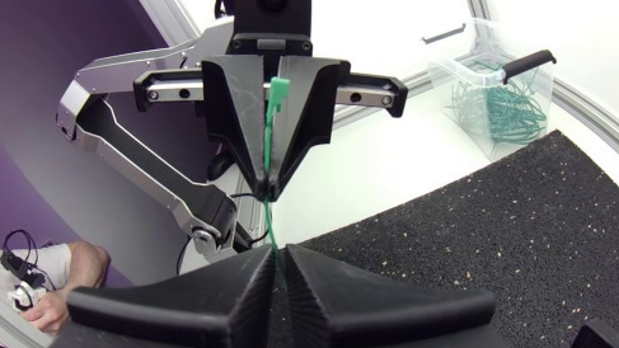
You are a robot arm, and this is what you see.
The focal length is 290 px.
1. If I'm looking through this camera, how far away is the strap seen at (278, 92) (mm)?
About 90mm from the camera.
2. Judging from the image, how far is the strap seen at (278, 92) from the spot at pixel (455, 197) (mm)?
approx 398mm
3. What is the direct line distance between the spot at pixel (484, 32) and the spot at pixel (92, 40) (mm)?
The distance is about 1766mm.
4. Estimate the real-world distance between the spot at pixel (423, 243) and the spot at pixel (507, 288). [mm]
~140mm
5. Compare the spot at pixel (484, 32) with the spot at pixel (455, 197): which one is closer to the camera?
The spot at pixel (455, 197) is nearer the lens.
